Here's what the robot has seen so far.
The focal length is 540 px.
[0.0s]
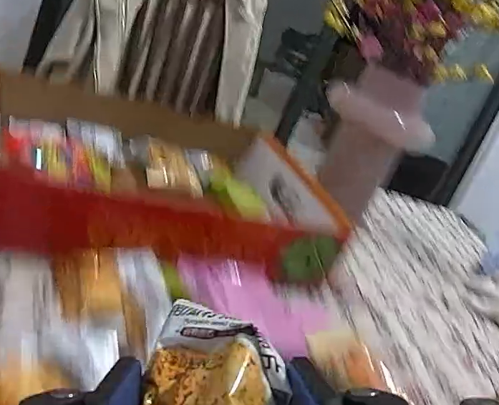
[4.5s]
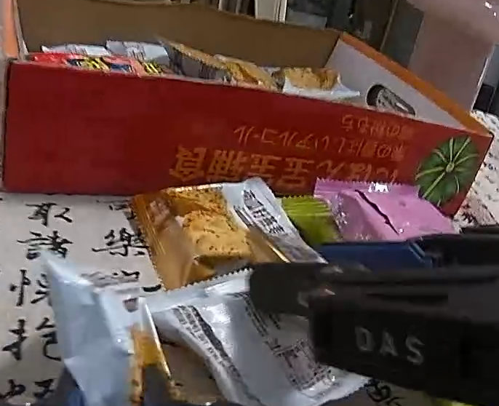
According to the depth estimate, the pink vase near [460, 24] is 52.6 centimeters from the camera.
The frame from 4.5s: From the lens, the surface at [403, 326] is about 10.9 centimeters away.
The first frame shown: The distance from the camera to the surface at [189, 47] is 137.7 centimeters.
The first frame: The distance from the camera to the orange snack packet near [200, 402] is 12.5 centimeters.
